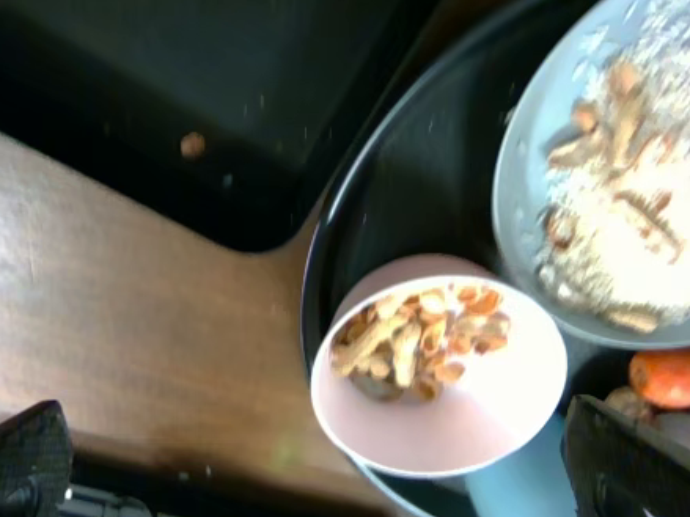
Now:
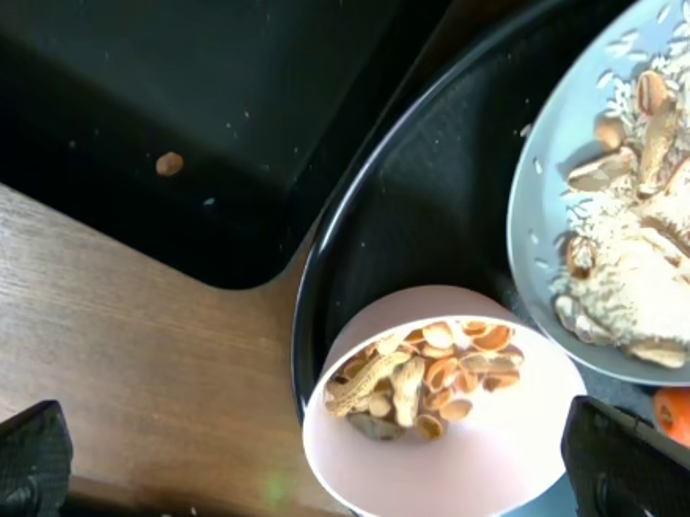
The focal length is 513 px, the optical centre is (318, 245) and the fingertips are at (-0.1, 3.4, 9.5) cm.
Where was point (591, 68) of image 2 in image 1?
[569, 55]
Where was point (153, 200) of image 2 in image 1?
[177, 177]
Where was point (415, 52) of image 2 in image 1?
[410, 44]
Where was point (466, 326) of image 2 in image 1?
[458, 292]
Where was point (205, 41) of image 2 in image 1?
[225, 34]
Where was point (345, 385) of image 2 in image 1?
[348, 347]
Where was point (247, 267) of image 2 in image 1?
[260, 233]
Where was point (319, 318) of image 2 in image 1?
[325, 288]
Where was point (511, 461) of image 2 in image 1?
[502, 418]
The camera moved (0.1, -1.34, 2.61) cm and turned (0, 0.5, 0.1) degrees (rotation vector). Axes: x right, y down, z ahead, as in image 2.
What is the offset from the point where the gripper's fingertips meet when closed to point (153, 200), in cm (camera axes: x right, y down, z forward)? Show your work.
In image 1: (177, 177)
Lens distortion: small
Without the rotation = (177, 177) rotated by (0, -0.5, -0.1) degrees = (172, 177)
Shift in y = 177 - 200 = -23 px
Pixels from centre = 177 - 245 = -68 px
Depth = (focal length * move down - pixels from centre * move ahead) / shift = (513 * (-1.34) - (-68) * 2.61) / (-23) = (-687.42 - (-177.48)) / (-23) = -509.94 / (-23) = 22.2 cm
Right of the camera = (x - centre x) * depth / focal length = (153 - 318) * 22.2 / 513 = -7.1 cm
Down from the camera = (y - centre y) * depth / focal length = (200 - 245) * 22.2 / 513 = -1.9 cm
Offset = (right, down, depth) - fingertips = (-7.1, -1.9, 22.2) - (-0.1, 3.4, 9.5) = (-7.0, -5.3, 12.7) cm
Would closing now pinch that exact spot? no
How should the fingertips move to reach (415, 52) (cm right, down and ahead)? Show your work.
In image 1: (410, 44)
Lens distortion: small
Without the rotation = (410, 44) rotated by (0, -0.5, -0.1) degrees = (405, 44)
Shift in x = 405 - 415 = -10 px
Pixels from centre = 405 - 318 = 87 px
Depth = (focal length * move right - pixels from centre * move ahead) / shift = (513 * 0.1 - 87 * 2.61) / (-10) = (51.3 - 227.07) / (-10) = -175.77 / (-10) = 17.6 cm
Right of the camera = (x - centre x) * depth / focal length = (415 - 318) * 17.6 / 513 = 3.3 cm
Down from the camera = (y - centre y) * depth / focal length = (52 - 245) * 17.6 / 513 = -6.6 cm
Offset = (right, down, depth) - fingertips = (3.3, -6.6, 17.6) - (-0.1, 3.4, 9.5) = (3.4, -10.0, 8.1) cm
Would closing now pinch that exact spot? no
